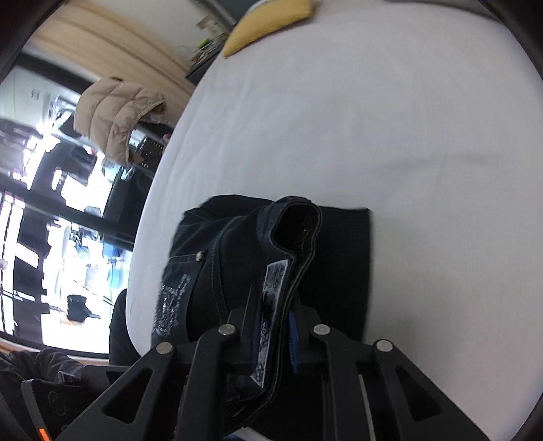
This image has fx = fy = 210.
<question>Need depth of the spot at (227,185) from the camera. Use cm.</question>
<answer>30.9 cm.</answer>
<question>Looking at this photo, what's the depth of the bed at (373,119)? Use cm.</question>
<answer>20.7 cm.</answer>
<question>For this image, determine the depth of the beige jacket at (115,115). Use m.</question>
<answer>0.826 m.</answer>
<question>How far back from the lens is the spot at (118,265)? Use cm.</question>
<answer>217.6 cm.</answer>
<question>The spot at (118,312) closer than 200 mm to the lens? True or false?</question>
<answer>False.</answer>
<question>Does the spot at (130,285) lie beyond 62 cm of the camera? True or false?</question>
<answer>False.</answer>
